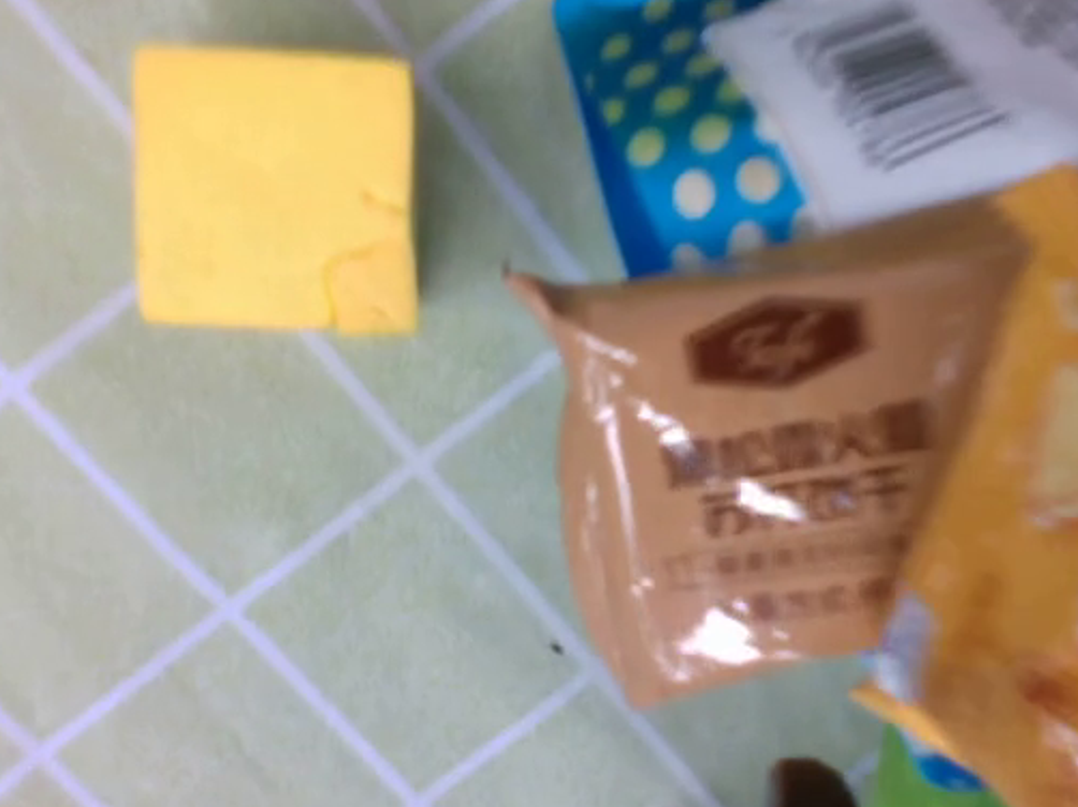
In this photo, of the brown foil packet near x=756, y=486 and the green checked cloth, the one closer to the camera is the brown foil packet.
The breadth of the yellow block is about 4 centimeters.
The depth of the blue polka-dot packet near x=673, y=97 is 18 centimeters.
